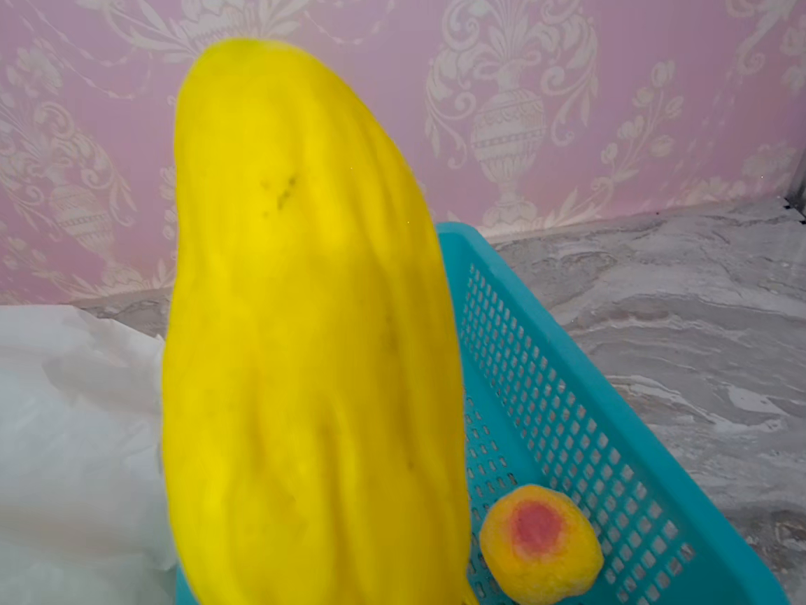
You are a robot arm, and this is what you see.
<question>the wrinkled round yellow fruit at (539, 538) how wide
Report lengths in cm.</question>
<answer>roughly 6.4 centimeters</answer>
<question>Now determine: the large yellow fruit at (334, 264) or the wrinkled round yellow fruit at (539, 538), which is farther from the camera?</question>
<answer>the wrinkled round yellow fruit</answer>
